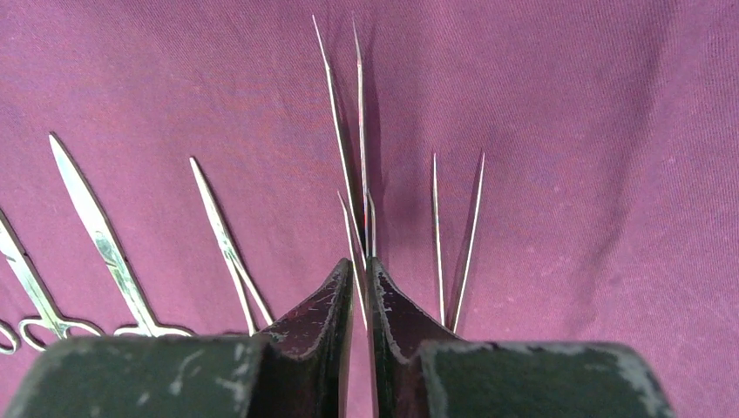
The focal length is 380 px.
From where the camera stands, is the spot at <57, 272> or the spot at <572, 298> closer?
the spot at <572, 298>

Who's closer to the camera, the spot at <521, 73> or the spot at <559, 333>?
the spot at <521, 73>

Say the depth of the spot at <247, 73>. (Unit: cm)
13.1 centimetres

Where along the depth axis is the spot at <78, 93>, counting from the camera, in cm?
14.2 centimetres

Along the viewing direction, how far away is the spot at <277, 171>, in cm?
14.9 centimetres

What is the direct line distance between the spot at <78, 93> and the spot at <277, 171>, in cm?
8.0 centimetres

